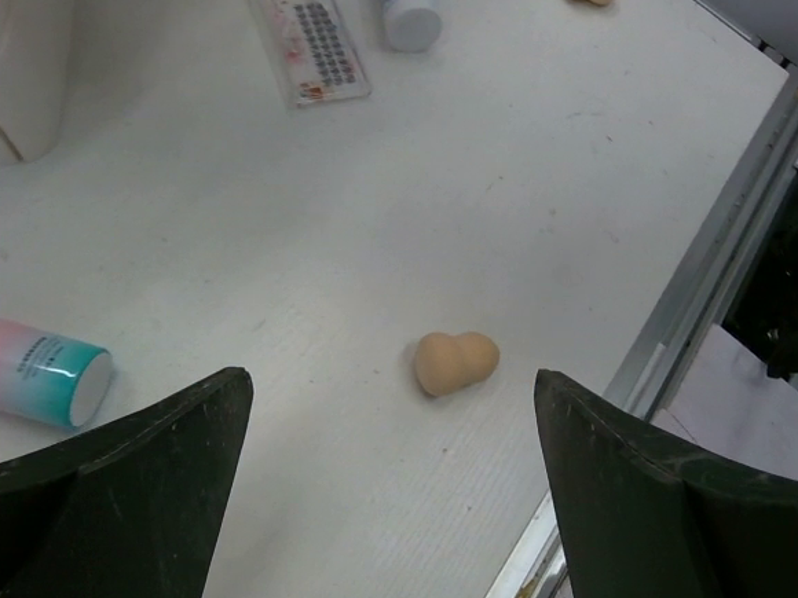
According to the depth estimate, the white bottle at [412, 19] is 0.409 metres from the camera.
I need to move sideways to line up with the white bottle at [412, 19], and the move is 0.005 metres to the right.
